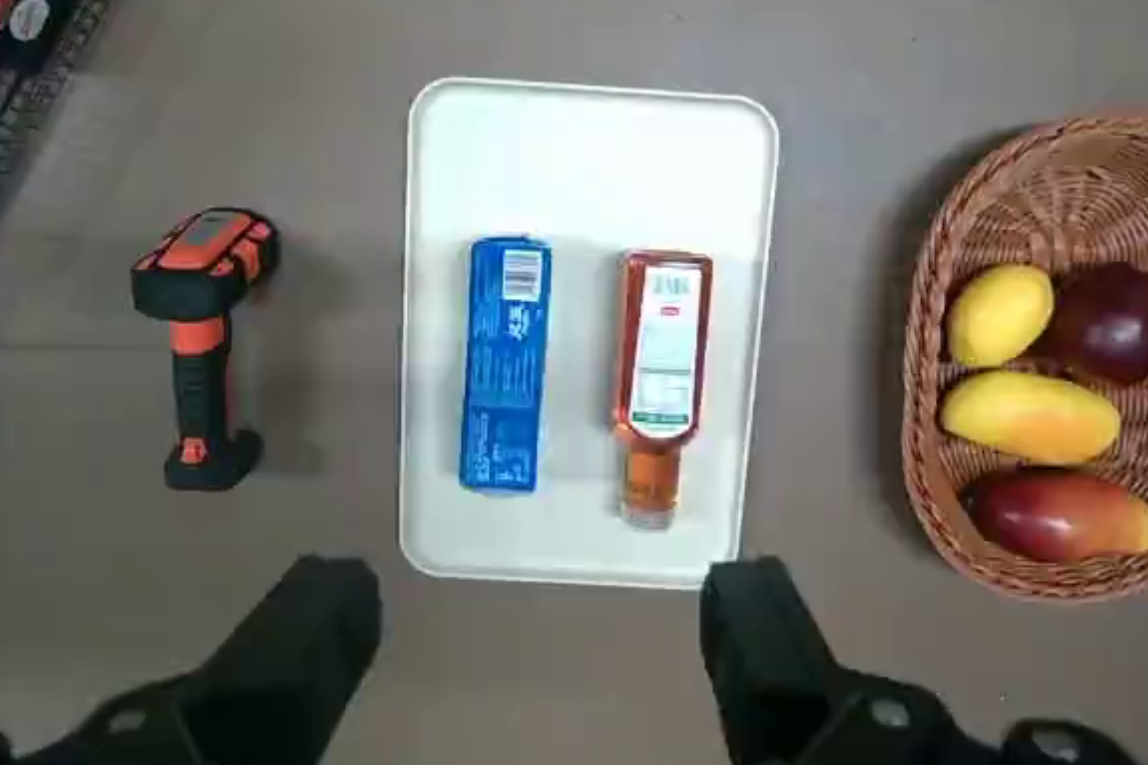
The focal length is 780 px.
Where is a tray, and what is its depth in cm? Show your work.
Position in the image: (593, 536)
Endpoints: (567, 582), (596, 86)
Span in pixels = √((596 - 567)² + (582 - 86)²) = 497 px
Real span ≈ 38.2 cm
Distance = focal length × real span / span in pixels = 780 × 38.2 / 497 = 60.0 cm
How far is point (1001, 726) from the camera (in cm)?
64.4
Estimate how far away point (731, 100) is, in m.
0.55
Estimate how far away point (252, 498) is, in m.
0.60
